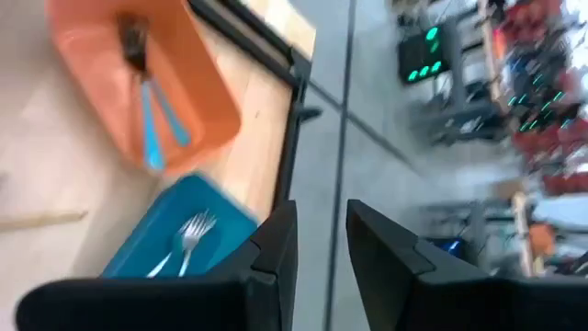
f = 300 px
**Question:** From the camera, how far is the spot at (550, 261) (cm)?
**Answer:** The spot at (550, 261) appears at a camera distance of 259.1 cm.

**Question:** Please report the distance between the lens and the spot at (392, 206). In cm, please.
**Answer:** The spot at (392, 206) lies at roughly 262.2 cm from the camera.

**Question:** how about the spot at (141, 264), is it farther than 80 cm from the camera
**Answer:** no

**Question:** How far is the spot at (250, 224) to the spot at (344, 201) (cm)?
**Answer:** The Euclidean distance from the spot at (250, 224) to the spot at (344, 201) measures 179.8 cm.

